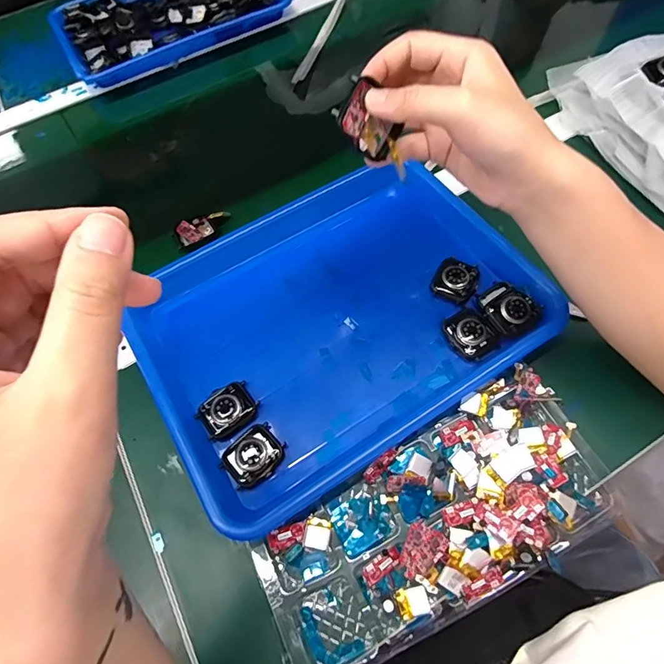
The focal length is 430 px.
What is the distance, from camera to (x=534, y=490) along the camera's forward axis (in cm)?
30.8

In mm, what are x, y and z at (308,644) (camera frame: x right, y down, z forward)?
(-16, 213, 294)

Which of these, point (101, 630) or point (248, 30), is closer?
point (101, 630)

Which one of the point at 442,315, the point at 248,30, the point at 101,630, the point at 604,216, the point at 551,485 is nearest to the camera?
the point at 101,630

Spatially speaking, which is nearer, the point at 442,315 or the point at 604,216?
the point at 604,216

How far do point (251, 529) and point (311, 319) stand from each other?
17.7cm

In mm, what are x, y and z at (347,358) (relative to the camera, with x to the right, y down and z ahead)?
(13, 22, 368)

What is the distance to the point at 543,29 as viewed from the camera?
3.518 feet

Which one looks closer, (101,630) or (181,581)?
(101,630)

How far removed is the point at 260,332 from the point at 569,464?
275mm

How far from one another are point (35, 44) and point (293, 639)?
0.906m

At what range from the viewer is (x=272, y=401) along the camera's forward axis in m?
0.354

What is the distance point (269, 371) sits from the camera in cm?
37.0

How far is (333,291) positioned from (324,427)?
12.5cm

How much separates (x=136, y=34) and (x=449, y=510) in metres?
0.761

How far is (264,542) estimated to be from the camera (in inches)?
12.45

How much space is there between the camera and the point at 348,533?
32.1 cm

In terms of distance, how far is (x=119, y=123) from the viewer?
26.01 inches

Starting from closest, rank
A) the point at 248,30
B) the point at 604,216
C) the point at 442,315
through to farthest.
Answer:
the point at 604,216
the point at 442,315
the point at 248,30

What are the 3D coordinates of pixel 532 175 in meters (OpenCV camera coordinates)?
(0.116, -0.090, 0.249)

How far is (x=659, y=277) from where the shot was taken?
0.267 meters

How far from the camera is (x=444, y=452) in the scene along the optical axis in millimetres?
342

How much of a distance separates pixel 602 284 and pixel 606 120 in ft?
0.888
